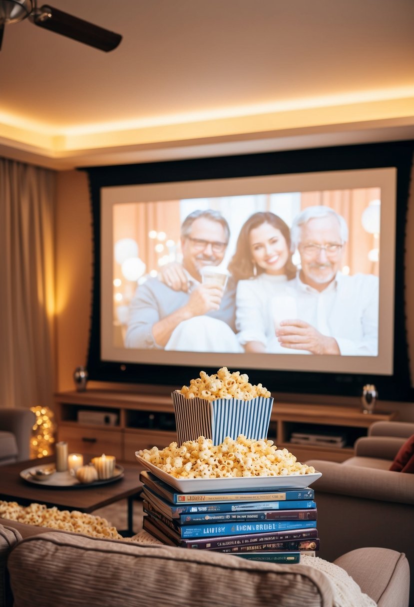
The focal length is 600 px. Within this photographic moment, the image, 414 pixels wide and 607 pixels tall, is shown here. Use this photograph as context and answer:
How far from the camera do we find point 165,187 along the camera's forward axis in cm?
518

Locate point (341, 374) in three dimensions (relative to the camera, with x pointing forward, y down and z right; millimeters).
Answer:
(4535, 535, 1010)

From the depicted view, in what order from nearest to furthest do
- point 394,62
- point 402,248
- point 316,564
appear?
point 316,564, point 394,62, point 402,248

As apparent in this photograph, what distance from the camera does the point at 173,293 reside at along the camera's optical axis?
5.10 meters

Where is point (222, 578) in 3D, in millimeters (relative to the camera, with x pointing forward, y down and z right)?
(870, 397, 23)

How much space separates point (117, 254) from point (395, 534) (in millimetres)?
3644

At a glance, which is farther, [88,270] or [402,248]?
[88,270]

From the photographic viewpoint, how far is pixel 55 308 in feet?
19.1

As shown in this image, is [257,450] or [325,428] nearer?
[257,450]

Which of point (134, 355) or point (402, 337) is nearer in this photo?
point (402, 337)

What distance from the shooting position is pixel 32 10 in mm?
2436

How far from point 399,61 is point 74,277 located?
3412mm

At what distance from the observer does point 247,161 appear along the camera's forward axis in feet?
16.0

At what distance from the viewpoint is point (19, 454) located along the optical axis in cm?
423

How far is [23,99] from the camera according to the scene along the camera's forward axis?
4.48m

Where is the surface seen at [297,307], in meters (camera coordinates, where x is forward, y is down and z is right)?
(4.65, 0.03, 0.70)

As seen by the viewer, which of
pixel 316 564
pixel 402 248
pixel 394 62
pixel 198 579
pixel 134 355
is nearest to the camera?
pixel 198 579

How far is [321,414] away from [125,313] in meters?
2.01

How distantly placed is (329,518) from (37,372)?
3691mm

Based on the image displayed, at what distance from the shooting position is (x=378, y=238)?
4402 millimetres

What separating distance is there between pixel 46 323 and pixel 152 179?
65.8 inches

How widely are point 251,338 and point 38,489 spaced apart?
2.23 meters

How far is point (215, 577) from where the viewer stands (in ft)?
2.87
